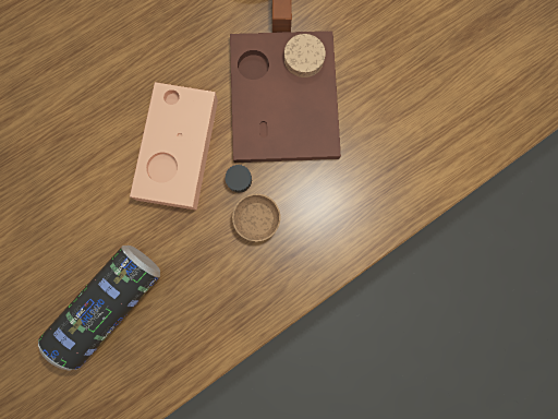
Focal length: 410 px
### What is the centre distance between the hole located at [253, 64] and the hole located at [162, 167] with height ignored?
16.7 cm

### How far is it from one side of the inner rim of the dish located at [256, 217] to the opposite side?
5.2 cm

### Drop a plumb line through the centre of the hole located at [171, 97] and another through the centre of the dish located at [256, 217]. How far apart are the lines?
17.3 cm

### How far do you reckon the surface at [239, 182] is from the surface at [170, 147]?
8.8 cm

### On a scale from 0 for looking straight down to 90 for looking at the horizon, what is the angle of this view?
8°

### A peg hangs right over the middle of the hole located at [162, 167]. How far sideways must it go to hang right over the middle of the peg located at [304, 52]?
21.7 cm

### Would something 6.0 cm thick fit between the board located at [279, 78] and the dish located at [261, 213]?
No

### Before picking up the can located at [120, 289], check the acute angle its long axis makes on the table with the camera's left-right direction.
50°

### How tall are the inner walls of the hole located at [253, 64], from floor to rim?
1.2 cm

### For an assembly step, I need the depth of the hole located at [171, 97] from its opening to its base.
1.0 cm

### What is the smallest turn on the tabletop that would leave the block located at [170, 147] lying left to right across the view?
81°

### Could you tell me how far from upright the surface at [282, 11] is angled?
90°

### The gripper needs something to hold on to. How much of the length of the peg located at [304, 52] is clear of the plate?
1.3 cm

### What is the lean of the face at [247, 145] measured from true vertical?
90°

